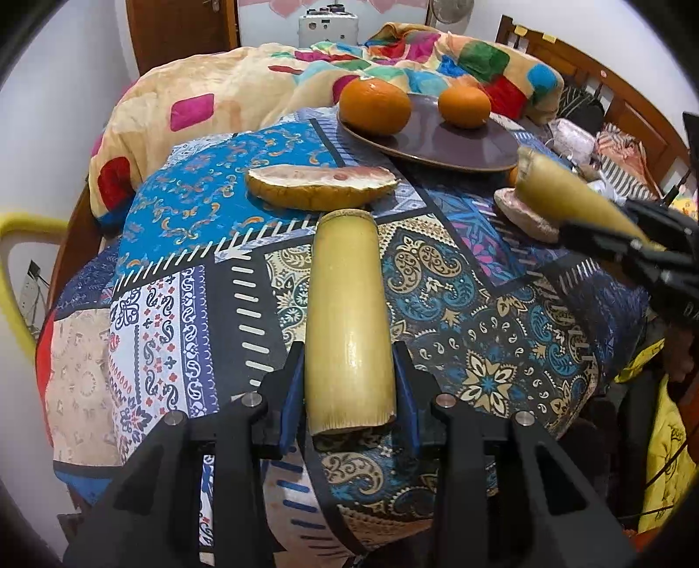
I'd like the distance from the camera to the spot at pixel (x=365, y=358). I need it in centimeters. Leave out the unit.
9.4

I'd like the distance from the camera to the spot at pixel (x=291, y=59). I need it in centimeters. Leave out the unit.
56.1

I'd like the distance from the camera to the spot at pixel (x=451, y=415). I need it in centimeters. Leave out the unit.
6.8

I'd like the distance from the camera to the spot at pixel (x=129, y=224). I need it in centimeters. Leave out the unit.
18.3

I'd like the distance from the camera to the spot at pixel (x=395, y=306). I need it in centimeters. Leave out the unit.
14.2

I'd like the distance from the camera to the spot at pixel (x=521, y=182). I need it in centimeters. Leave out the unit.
12.1

